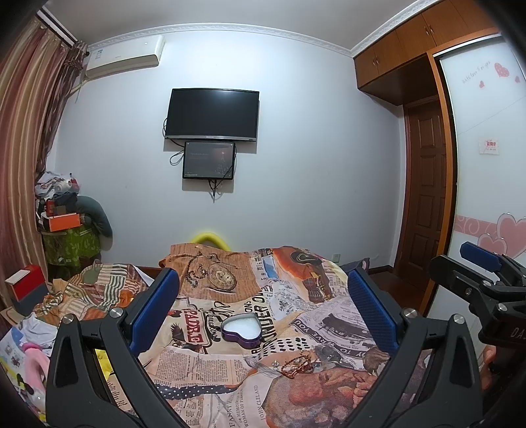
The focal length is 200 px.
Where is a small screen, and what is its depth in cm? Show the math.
Pixel: (208, 160)
Edge pixels: (208, 180), (210, 141)
Size in the image = sqrt((210 - 208)^2 + (180 - 141)^2) = 39 px
Physical size: about 30.0 cm
Distance from the camera = focal length * physical size / size in the image = 200 * 30.0 / 39 = 153.8 cm
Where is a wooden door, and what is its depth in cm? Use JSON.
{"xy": [424, 194], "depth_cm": 159.8}
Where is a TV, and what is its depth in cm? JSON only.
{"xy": [212, 115], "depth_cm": 141.7}
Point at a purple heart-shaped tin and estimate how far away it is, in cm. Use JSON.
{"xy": [242, 330], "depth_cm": 42.7}
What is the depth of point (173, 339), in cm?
36.4
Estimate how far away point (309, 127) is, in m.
1.659
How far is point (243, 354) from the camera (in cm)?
36.7
